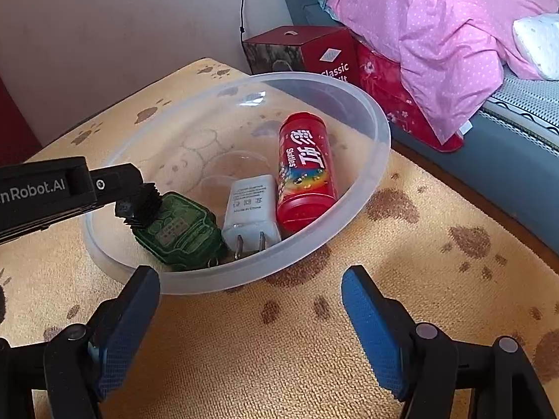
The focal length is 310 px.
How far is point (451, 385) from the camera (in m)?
0.05
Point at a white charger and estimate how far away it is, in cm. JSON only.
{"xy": [249, 227], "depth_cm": 16.0}
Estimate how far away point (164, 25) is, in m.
1.35
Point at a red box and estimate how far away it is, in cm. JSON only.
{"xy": [315, 49], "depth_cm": 111.5}
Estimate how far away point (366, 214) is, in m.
0.17
